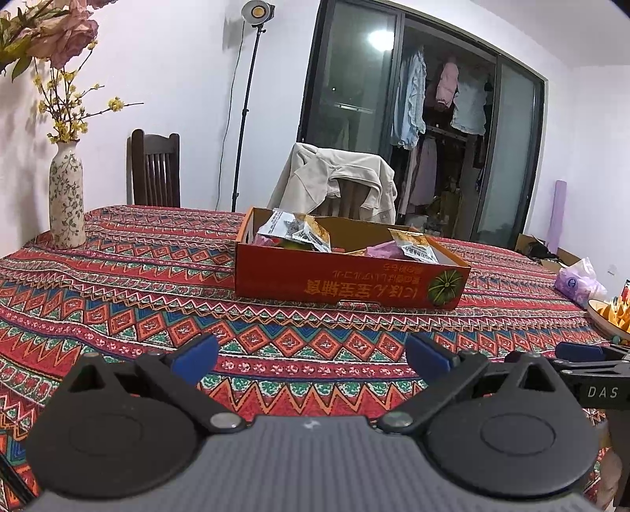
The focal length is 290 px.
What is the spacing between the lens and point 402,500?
3.6cm

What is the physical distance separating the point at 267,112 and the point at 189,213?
1400 mm

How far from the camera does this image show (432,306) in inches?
16.04

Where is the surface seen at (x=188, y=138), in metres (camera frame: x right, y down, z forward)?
(-0.617, -0.616, 1.277)

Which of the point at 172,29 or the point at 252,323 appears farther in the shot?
the point at 172,29

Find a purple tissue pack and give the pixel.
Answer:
[579, 281]

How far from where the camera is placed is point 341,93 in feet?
6.548

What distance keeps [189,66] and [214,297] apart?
1.286 m

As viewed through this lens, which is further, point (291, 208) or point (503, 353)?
point (291, 208)

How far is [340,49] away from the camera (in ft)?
6.060

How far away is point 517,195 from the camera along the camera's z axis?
238.7 cm

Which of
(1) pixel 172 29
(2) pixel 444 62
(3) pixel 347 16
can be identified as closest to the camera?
(1) pixel 172 29

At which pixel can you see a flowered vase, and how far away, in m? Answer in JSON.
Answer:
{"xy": [66, 208], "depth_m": 0.376}

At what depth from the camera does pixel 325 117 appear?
80.72 inches

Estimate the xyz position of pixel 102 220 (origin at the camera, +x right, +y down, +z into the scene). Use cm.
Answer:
(-50.4, -9.9, 57.0)

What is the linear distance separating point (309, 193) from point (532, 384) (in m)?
1.291

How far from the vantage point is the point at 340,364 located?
269mm

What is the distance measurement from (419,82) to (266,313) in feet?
9.695

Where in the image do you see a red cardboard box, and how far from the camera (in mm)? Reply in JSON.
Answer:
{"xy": [347, 281], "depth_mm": 372}

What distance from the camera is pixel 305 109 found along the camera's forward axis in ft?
6.357
